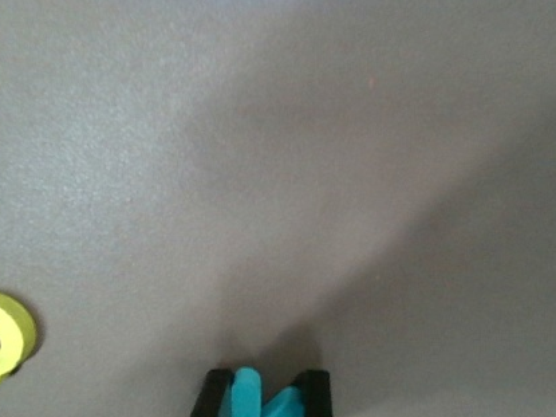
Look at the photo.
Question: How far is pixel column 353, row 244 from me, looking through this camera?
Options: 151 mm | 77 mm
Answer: 151 mm

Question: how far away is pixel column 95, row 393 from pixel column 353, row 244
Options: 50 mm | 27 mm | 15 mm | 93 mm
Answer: 93 mm

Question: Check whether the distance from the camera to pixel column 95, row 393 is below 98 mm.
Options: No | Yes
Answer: No

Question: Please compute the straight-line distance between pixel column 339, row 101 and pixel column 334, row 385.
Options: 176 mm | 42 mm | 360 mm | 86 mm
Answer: 86 mm

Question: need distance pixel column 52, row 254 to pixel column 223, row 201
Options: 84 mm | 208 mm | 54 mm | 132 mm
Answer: 54 mm

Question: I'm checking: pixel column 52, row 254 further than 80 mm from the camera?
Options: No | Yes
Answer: Yes

